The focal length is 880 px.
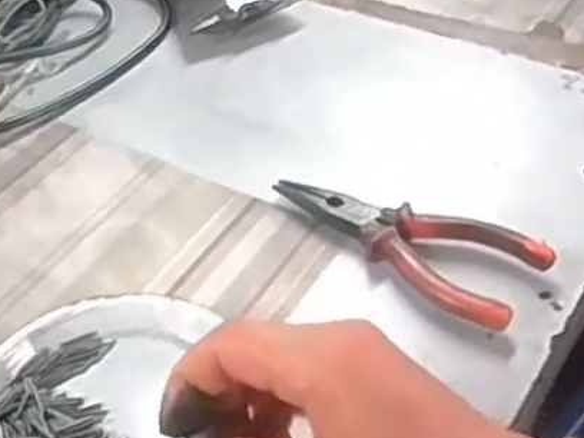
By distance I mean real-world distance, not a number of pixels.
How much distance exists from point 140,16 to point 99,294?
29.5cm

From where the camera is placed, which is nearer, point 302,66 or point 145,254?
point 145,254

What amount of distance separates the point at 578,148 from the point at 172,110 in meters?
0.252

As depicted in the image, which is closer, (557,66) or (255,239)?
(255,239)

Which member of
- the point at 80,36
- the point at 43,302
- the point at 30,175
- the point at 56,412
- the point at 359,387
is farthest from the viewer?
the point at 80,36

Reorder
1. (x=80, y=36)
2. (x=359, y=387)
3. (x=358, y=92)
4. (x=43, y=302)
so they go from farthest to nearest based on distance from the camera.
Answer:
1. (x=80, y=36)
2. (x=358, y=92)
3. (x=43, y=302)
4. (x=359, y=387)

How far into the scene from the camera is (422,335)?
0.437m

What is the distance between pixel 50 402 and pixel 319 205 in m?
0.179

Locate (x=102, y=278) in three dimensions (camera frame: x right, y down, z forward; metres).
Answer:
(-0.100, 0.031, 0.456)

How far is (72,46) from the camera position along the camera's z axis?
628mm

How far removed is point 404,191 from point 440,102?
0.310ft

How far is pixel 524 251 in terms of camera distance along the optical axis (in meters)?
0.451

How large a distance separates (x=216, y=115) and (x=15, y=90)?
145mm

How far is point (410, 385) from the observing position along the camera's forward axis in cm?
28.8

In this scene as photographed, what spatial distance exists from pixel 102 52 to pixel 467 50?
260 millimetres

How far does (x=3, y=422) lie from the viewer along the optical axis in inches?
14.98

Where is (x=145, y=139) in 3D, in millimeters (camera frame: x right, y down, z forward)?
(-94, -51, 551)

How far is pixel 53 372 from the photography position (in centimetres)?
40.5

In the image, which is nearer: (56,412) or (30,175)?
(56,412)

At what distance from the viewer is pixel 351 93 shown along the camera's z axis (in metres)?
0.585

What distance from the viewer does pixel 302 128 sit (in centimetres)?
56.2

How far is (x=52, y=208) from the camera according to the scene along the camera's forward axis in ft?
1.629

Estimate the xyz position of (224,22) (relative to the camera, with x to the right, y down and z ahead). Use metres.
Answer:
(-0.049, -0.143, 0.629)
